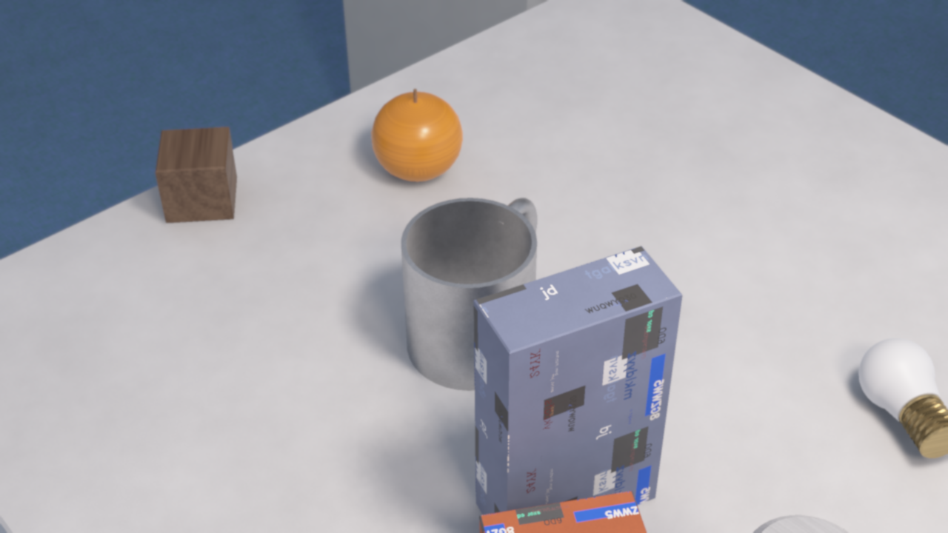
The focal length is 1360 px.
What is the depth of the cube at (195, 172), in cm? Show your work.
Actual span ≈ 6.1 cm
Edge pixels: (193, 129), (198, 220)
Apparent span = sqrt((198 - 193)^2 + (220 - 129)^2) = 91 px
Distance from the camera = focal length * actual span / apparent span = 1360 * 6.1 / 91 = 91.2 cm
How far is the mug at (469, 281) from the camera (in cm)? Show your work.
Actual span ≈ 11.3 cm
Edge pixels: (469, 198), (469, 390)
Apparent span = 390 - 198 = 192 px
Distance from the camera = focal length * actual span / apparent span = 1360 * 11.3 / 192 = 80.0 cm
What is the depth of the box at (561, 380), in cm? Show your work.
Actual span ≈ 9.7 cm
Edge pixels: (475, 381), (670, 379)
Apparent span = sqrt((670 - 475)^2 + (381 - 379)^2) = 195 px
Distance from the camera = focal length * actual span / apparent span = 1360 * 9.7 / 195 = 67.7 cm
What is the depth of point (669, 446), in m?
0.764
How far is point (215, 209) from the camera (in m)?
0.903
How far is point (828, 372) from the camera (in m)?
0.804
